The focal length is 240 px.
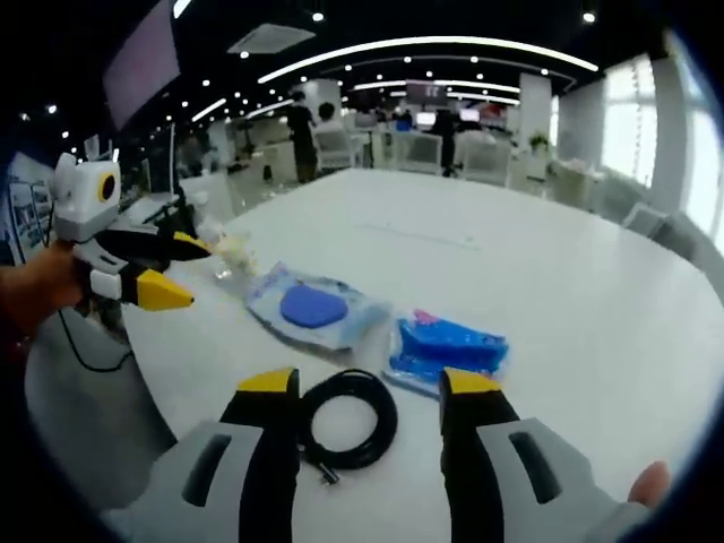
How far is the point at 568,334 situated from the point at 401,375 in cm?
26.6

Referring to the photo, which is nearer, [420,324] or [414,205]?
[420,324]

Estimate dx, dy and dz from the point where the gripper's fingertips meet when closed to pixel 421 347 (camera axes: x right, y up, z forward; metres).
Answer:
(0.049, -0.034, 0.122)

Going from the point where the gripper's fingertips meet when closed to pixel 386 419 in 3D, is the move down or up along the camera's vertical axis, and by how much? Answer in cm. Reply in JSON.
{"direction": "down", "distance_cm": 9.4}

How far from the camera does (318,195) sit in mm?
841

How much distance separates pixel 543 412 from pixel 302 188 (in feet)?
3.353

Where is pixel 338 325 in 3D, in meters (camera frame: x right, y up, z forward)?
(-0.037, -0.078, 0.313)

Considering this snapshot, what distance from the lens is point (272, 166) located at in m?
4.786

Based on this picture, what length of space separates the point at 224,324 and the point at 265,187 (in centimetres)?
461.3

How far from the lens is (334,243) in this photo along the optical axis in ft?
1.692

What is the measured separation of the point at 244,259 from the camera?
373 mm

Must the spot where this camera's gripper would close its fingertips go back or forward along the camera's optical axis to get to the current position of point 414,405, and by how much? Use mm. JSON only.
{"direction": "forward", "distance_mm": 89}

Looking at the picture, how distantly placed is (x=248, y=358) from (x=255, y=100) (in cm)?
669.0

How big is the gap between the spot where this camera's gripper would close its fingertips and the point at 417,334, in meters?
0.144

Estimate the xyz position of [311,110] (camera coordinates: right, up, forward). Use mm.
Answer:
(-818, 2325, 2953)

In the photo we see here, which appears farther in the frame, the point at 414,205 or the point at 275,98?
the point at 275,98

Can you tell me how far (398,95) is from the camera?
5.125m

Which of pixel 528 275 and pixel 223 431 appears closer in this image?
pixel 223 431

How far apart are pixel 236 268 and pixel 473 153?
213.6 centimetres

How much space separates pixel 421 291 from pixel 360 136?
12.037 feet

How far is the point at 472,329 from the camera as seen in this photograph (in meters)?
0.287

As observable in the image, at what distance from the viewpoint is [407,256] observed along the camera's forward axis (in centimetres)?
45.8

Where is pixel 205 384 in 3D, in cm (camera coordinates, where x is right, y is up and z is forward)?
(-20.9, -15.2, 23.1)

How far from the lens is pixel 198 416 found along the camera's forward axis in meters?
0.190

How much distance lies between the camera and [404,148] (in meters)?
2.183

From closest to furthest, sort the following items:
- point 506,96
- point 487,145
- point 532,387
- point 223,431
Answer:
point 223,431
point 532,387
point 487,145
point 506,96

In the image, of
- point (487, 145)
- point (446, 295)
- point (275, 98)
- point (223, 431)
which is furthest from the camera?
point (275, 98)
